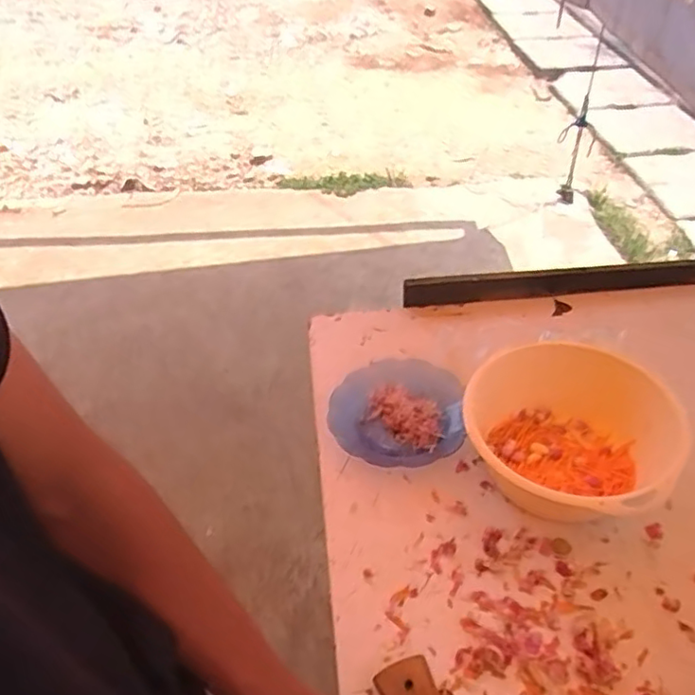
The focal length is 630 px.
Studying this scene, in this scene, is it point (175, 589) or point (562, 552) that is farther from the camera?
point (562, 552)

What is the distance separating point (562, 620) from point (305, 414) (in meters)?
1.314

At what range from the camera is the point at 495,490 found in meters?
0.731

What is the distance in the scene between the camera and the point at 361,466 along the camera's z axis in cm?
77.3

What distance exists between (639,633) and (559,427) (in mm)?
275

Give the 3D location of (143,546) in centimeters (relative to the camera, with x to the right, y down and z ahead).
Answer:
(-11.8, 11.6, 36.5)

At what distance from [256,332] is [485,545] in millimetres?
1620

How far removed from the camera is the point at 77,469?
0.348 m

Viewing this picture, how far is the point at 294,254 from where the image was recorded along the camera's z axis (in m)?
2.603

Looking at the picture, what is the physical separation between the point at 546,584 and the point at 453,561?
0.337 ft

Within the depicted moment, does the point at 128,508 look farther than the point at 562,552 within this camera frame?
No

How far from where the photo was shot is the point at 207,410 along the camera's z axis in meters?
1.979

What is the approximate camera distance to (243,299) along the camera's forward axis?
2.342 m

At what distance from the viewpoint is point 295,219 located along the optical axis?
280.6 cm

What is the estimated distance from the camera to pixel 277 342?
2.158m

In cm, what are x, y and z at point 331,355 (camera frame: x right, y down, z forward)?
(-2.1, 1.4, 91.5)

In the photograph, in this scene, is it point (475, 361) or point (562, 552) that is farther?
point (475, 361)

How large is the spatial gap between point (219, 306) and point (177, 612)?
2.006 m

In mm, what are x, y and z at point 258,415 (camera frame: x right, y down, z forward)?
(-270, 211, 1933)

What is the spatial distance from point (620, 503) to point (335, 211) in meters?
2.401

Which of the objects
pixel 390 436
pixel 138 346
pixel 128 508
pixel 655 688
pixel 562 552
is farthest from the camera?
pixel 138 346

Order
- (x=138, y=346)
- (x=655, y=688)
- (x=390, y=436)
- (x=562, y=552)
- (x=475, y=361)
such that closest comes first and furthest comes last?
(x=655, y=688)
(x=562, y=552)
(x=390, y=436)
(x=475, y=361)
(x=138, y=346)

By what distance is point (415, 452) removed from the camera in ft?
2.518
